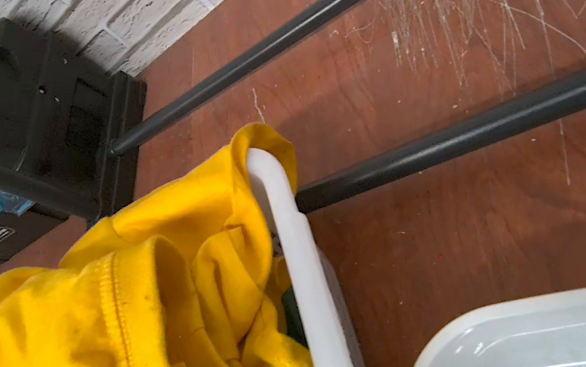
- white basket (x, y): <309, 311>
- the surface at <565, 145> depth value: 0.26 metres
- depth to the surface at <220, 304>: 0.23 metres
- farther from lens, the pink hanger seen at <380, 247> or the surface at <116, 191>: not found
